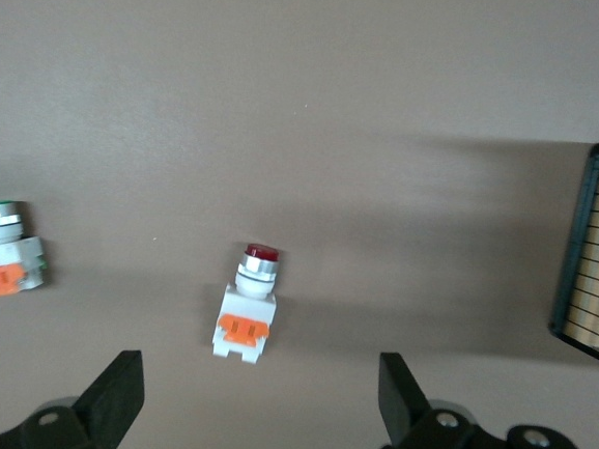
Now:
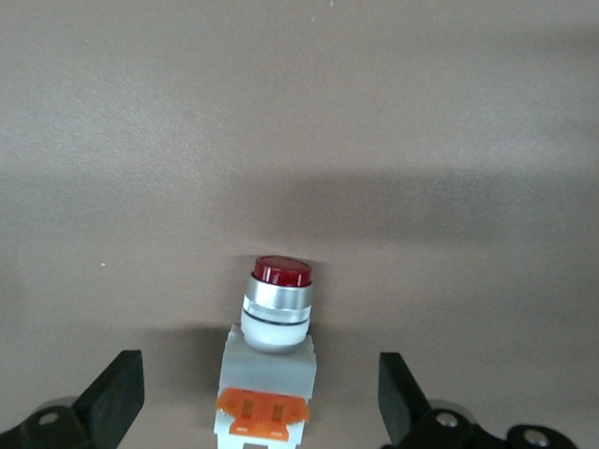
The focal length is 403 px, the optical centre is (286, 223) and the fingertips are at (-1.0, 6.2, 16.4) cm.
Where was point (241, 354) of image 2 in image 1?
[234, 295]
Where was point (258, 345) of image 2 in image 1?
[244, 291]
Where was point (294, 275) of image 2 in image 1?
[269, 254]
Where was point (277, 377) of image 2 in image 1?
[253, 310]
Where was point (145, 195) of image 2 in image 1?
[184, 200]
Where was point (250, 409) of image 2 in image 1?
[236, 326]
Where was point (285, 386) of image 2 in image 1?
[257, 315]
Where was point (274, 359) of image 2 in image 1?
[253, 300]
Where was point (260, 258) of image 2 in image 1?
[250, 244]
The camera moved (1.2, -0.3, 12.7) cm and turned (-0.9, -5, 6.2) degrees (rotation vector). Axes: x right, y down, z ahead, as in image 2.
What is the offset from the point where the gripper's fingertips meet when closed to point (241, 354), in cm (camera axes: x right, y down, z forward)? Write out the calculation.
In image 1: (234, 295)
Lens distortion: small
Without the rotation = (234, 295) rotated by (0.9, 5, -6.2) degrees = (277, 291)
Shift in y = 291 - 354 = -63 px
Pixels from centre = 291 - 223 = 68 px
Depth = (focal length * move down - pixels from centre * move ahead) / shift = (403 * (-0.3) - 68 * 12.7) / (-63) = (-120.9 - 863.6) / (-63) = -984.5 / (-63) = 15.6 cm
Right of the camera = (x - centre x) * depth / focal length = (241 - 286) * 15.6 / 403 = -1.7 cm
Down from the camera = (y - centre y) * depth / focal length = (354 - 223) * 15.6 / 403 = 5.1 cm
From the fingertips = (right, down, depth) - fingertips = (-1.7, 5.1, 15.6) - (-1.0, 6.2, 16.4) = (-0.7, -1.1, -0.8) cm
Would the fingertips close on that exact spot? maybe
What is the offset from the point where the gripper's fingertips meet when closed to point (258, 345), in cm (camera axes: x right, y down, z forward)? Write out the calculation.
In image 1: (244, 291)
Lens distortion: small
Without the rotation = (244, 291) rotated by (0.9, 5, -6.2) degrees = (286, 286)
Shift in y = 286 - 345 = -59 px
Pixels from centre = 286 - 223 = 63 px
Depth = (focal length * move down - pixels from centre * move ahead) / shift = (403 * (-0.3) - 63 * 12.7) / (-59) = (-120.9 - 800.1) / (-59) = -921 / (-59) = 15.6 cm
Right of the camera = (x - centre x) * depth / focal length = (258 - 286) * 15.6 / 403 = -1.1 cm
Down from the camera = (y - centre y) * depth / focal length = (345 - 223) * 15.6 / 403 = 4.7 cm
From the fingertips = (right, down, depth) - fingertips = (-1.1, 4.7, 15.6) - (-1.0, 6.2, 16.4) = (-0.1, -1.5, -0.8) cm
Would the fingertips close on that exact spot? maybe
